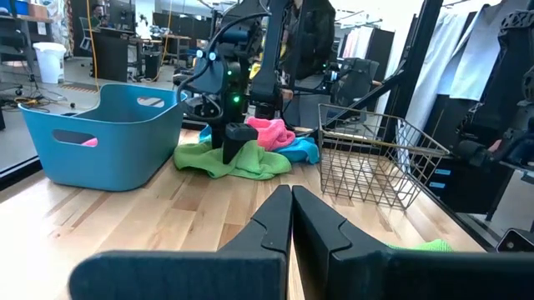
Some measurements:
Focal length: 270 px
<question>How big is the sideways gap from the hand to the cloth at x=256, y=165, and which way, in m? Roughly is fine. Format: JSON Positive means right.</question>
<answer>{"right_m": -0.04}</answer>
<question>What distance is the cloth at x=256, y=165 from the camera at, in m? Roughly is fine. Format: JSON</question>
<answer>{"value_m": 0.53}</answer>
